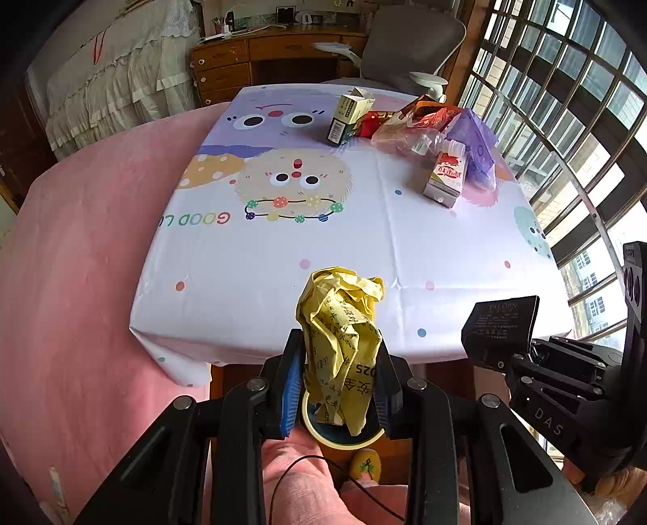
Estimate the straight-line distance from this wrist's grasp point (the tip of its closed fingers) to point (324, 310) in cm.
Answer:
2.9

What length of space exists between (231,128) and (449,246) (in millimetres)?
473

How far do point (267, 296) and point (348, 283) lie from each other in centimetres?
18.1

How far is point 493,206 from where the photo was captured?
37.4 cm

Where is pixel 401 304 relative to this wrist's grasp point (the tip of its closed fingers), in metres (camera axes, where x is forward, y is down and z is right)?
(0.150, -0.003, 0.078)

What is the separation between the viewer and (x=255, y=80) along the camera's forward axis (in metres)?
1.106

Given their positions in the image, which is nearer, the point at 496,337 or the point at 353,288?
the point at 353,288

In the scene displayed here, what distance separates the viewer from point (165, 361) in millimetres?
314

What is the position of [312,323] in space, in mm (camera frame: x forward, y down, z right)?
(107, 20, -9)

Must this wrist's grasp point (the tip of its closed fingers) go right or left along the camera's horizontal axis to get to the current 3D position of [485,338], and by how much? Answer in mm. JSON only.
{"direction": "right", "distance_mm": 117}

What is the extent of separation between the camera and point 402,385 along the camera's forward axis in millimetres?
77

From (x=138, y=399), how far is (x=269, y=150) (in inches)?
20.68

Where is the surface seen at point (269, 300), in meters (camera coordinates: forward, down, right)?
(0.271, 0.026, -0.073)

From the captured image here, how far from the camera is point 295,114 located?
450 mm

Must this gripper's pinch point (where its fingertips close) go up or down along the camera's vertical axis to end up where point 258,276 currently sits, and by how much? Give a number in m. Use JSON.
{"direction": "up", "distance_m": 0.035}

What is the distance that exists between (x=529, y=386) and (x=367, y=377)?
91mm

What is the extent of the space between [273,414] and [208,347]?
0.231 m

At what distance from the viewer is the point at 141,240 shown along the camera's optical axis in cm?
45.0

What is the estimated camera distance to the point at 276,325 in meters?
0.260

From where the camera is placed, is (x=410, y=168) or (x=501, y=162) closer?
(x=410, y=168)

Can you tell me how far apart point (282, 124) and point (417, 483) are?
0.544m

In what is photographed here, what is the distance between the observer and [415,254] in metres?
0.312

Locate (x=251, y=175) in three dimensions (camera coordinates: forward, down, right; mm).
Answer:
(356, -161, -131)

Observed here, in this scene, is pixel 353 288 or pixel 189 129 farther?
pixel 189 129

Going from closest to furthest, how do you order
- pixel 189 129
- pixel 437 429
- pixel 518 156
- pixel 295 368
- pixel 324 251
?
pixel 437 429
pixel 295 368
pixel 324 251
pixel 189 129
pixel 518 156

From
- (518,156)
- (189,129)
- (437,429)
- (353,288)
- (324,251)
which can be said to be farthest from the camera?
(518,156)

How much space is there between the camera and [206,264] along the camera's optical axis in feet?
0.933
